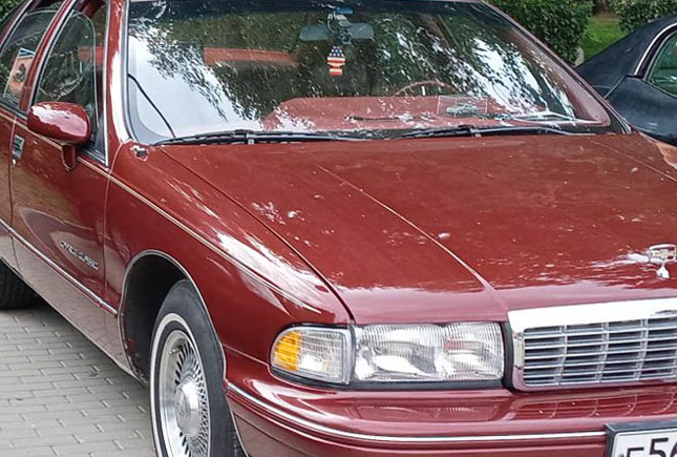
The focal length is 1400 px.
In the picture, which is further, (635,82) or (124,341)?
(635,82)

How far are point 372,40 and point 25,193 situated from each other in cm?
150

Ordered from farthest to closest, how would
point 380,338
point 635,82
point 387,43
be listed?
point 635,82, point 387,43, point 380,338

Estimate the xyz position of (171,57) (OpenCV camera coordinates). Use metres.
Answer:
(-0.56, -0.58, 4.84)

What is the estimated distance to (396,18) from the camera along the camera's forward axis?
523 cm

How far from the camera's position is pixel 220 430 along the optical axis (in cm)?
385

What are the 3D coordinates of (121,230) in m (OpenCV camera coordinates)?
(-0.68, 0.01, 4.46)

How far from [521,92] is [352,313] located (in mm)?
1962

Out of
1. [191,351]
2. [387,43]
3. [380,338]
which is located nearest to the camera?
[380,338]

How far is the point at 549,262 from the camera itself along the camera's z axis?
361 cm

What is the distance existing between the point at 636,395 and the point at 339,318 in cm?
79

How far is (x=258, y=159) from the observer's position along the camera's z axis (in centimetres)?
436

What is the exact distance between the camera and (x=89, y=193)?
15.6ft

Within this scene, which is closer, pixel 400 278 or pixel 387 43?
pixel 400 278

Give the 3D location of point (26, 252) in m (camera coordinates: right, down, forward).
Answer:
(-1.22, 0.10, 5.64)

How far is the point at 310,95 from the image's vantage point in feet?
15.8

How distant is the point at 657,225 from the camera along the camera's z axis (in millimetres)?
3945

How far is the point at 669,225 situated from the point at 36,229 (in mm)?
2559

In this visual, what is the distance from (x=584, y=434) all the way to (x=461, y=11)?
2492mm

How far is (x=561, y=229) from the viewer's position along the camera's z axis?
3.83 m

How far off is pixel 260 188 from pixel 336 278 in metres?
0.66

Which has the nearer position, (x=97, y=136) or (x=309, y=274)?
(x=309, y=274)

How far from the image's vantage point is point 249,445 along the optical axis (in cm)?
365
